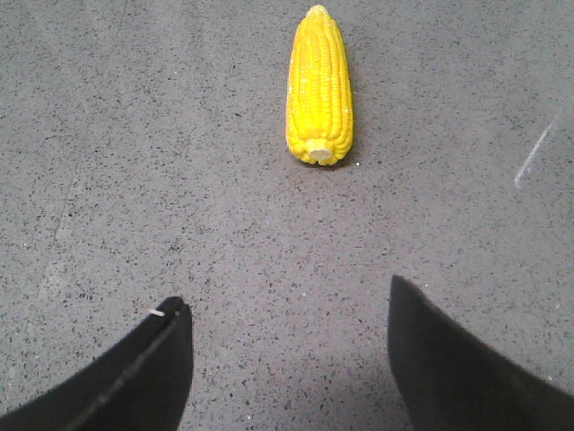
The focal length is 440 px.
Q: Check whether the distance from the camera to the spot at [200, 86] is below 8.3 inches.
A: no
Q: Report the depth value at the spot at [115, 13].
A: 18.1 inches
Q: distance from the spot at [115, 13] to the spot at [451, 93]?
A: 13.5 inches
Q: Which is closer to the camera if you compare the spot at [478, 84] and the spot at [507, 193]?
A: the spot at [507, 193]
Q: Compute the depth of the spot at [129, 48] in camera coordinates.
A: 16.8 inches
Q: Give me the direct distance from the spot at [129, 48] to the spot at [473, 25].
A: 13.4 inches
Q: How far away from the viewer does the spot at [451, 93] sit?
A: 15.4 inches
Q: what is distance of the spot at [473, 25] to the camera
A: 17.7 inches
